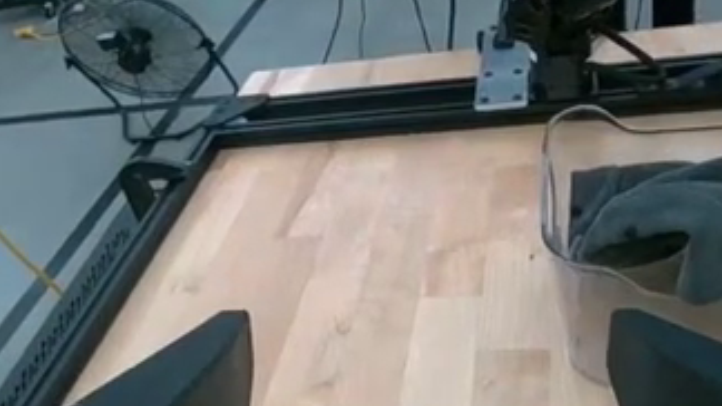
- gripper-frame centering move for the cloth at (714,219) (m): right by 0.182, then down by 0.084
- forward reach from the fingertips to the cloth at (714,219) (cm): 26.5
